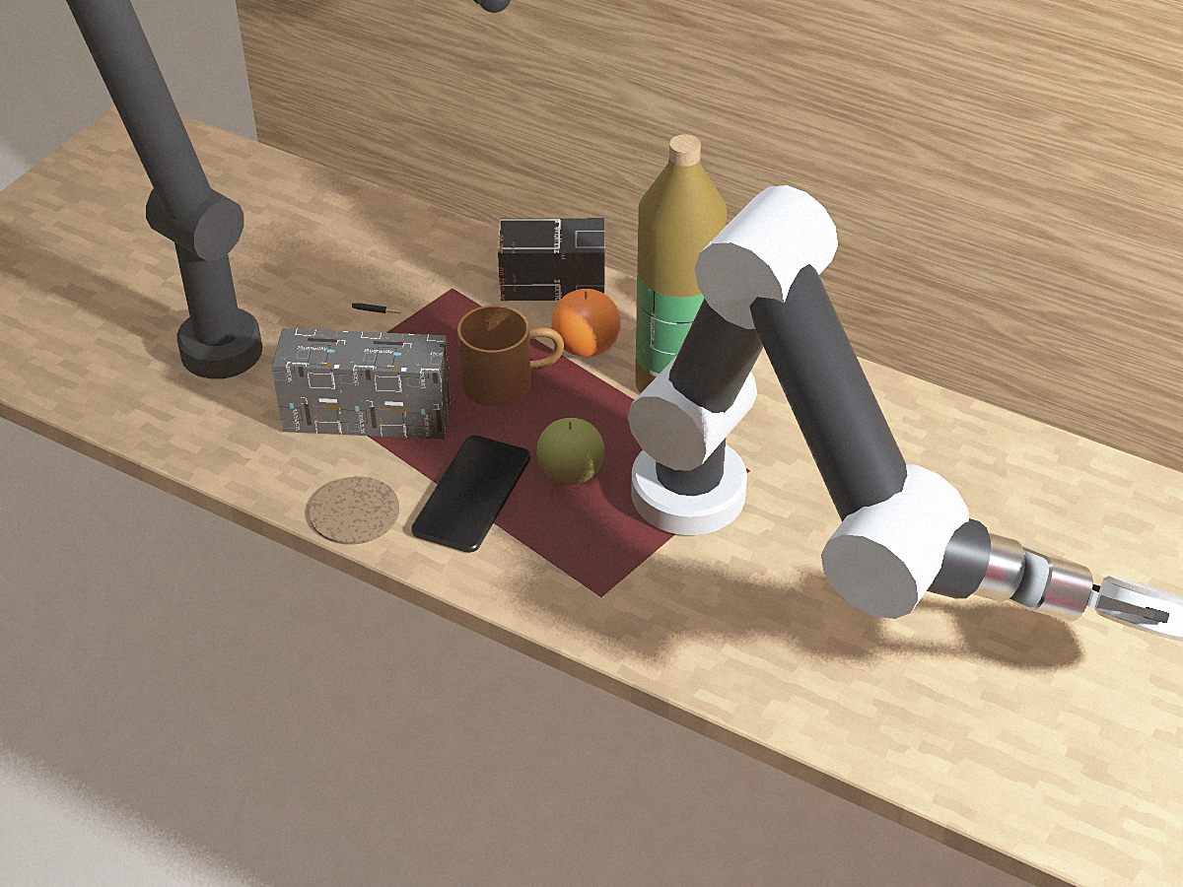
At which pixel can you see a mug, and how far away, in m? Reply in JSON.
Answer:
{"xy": [509, 358], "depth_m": 1.887}

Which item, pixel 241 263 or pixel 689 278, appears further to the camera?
pixel 241 263

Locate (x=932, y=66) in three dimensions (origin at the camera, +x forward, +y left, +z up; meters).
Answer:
(1.997, -0.377, 0.417)

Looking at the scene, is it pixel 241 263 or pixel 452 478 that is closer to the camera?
pixel 452 478

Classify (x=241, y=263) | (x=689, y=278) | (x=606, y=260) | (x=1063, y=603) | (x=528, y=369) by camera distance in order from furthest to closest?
(x=606, y=260) → (x=241, y=263) → (x=528, y=369) → (x=689, y=278) → (x=1063, y=603)

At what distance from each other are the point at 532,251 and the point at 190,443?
0.429m

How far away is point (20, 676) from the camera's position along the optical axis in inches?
101.74

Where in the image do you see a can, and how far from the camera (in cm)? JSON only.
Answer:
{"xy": [1144, 600], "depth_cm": 153.5}

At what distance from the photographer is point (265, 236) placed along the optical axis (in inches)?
84.28

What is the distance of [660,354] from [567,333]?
0.390 ft

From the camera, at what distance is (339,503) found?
1826mm

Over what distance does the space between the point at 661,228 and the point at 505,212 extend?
757 millimetres

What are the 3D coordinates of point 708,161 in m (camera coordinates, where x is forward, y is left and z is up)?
(2.248, -0.145, 0.351)

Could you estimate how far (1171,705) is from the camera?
1.649m

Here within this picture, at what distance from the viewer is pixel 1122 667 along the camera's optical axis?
1.679 m

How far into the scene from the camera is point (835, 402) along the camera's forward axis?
1.496 meters

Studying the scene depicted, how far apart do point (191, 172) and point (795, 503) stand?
687 millimetres

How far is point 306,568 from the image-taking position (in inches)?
107.42

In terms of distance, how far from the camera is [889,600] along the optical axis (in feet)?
4.823
